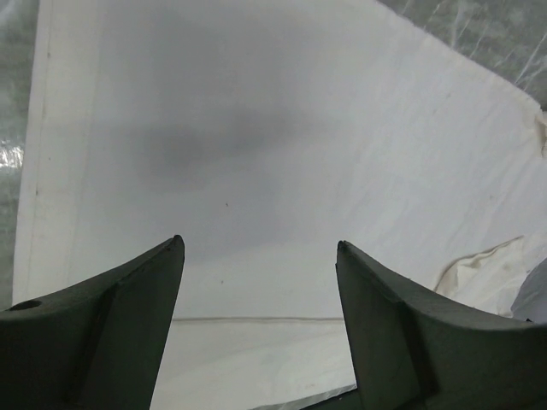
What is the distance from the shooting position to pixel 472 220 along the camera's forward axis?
1.263 feet

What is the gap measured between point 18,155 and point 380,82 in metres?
0.227

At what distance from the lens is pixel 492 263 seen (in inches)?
18.22

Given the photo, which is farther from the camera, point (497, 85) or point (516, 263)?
point (516, 263)

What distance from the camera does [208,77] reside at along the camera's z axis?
0.186 m

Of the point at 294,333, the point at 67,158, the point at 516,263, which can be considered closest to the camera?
the point at 67,158

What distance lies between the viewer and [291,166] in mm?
239

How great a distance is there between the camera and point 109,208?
0.195 meters

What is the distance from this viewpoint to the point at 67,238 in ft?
0.628

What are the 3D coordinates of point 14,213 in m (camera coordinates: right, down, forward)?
(-0.136, 0.004, 0.174)

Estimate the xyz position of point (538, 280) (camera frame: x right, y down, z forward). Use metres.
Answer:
(0.468, 0.129, 0.580)

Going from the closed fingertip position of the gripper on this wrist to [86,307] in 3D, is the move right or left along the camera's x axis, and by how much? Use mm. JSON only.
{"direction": "left", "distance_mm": 36}

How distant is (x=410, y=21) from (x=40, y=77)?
228mm

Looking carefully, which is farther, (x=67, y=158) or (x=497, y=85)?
(x=497, y=85)

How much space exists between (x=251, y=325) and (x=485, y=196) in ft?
0.969

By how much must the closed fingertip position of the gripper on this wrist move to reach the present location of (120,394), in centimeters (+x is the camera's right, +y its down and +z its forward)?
(-3.6, 3.3, -5.9)

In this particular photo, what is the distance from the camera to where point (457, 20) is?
0.809 feet

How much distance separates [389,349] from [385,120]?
0.211 metres

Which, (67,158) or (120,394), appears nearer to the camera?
(120,394)

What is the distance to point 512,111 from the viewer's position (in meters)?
0.326

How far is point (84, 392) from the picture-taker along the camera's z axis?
75mm

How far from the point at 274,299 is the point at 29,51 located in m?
0.237

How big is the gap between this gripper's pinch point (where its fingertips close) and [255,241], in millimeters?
105

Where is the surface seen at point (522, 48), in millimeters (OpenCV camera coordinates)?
(221, -141, 293)

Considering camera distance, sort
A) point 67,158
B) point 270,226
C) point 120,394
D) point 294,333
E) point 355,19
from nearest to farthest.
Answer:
point 120,394
point 67,158
point 355,19
point 270,226
point 294,333

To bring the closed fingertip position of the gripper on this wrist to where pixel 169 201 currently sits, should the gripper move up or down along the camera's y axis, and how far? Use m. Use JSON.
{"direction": "up", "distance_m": 0.021}

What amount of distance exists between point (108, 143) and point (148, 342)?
0.377ft
